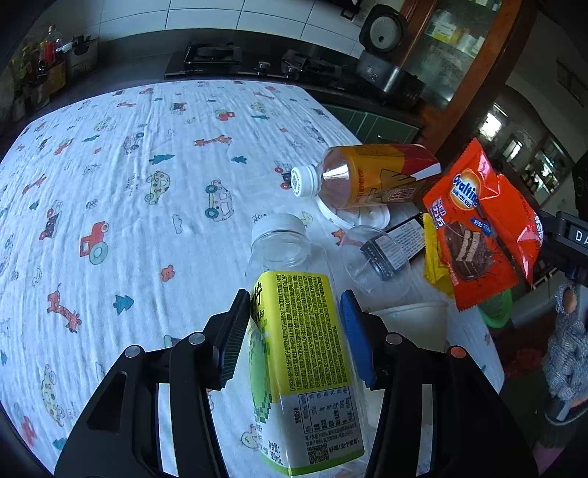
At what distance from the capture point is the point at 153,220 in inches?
6.97

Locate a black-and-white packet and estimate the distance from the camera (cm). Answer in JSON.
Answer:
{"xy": [404, 235], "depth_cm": 23.6}

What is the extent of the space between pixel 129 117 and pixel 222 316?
0.373 meters

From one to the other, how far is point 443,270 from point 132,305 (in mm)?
279

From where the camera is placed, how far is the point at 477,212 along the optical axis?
0.121 m

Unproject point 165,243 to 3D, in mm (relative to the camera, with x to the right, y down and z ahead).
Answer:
(-110, 5, 169)

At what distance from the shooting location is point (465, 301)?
12.9cm

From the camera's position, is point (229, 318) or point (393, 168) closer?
point (229, 318)

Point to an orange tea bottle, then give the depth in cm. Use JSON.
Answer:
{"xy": [371, 177], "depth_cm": 20.1}

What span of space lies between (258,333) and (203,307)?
69mm

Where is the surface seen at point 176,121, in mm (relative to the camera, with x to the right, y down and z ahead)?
(-181, -175, 277)

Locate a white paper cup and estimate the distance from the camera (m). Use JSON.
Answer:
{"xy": [415, 316], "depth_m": 0.123}

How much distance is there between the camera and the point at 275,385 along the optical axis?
0.261 feet

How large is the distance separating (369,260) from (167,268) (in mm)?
183

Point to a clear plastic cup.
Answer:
(375, 257)

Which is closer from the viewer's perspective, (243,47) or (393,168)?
(393,168)

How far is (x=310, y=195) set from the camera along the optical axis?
0.211 m

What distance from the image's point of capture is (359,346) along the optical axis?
0.084 meters

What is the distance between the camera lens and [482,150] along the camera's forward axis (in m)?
0.109

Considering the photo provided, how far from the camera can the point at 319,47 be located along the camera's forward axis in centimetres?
87.5

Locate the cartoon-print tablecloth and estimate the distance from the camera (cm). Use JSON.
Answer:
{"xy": [128, 184], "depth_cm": 18.9}

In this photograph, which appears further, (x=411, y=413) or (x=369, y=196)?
(x=369, y=196)

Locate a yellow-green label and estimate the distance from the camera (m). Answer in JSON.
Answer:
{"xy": [301, 349], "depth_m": 0.091}
